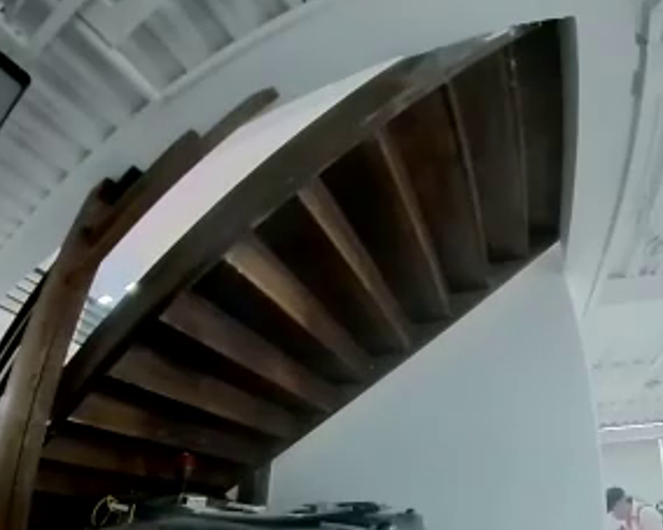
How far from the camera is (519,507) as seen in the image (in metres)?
1.372

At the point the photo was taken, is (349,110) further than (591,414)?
No

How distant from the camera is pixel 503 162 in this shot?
1557 millimetres

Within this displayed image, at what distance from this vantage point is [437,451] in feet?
5.554

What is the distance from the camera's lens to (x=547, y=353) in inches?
69.89

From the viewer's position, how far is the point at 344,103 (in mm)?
1208

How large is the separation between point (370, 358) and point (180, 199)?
4.405 ft

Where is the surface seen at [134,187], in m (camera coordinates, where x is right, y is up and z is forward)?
(-0.874, 0.379, 1.535)

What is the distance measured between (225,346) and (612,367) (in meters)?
4.524

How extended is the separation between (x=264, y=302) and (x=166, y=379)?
52.5cm

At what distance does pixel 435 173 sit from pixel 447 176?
0.164ft

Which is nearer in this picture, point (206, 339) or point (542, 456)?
point (206, 339)

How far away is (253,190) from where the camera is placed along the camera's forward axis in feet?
3.795

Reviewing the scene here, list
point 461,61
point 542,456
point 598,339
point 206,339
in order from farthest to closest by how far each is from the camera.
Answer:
point 598,339, point 542,456, point 206,339, point 461,61

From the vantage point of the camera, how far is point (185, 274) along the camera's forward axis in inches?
43.03

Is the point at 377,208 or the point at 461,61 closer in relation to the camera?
the point at 461,61

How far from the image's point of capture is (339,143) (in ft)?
3.625

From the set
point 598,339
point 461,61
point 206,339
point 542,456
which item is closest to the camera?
point 461,61

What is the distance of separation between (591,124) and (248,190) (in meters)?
1.391

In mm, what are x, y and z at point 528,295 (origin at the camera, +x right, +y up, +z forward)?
(1190, -138, 2002)

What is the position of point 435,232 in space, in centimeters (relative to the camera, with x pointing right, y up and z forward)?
(49.9, 16.9, 172.9)

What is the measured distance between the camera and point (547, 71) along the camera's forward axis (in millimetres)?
1329

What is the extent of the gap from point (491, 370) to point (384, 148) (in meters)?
1.359
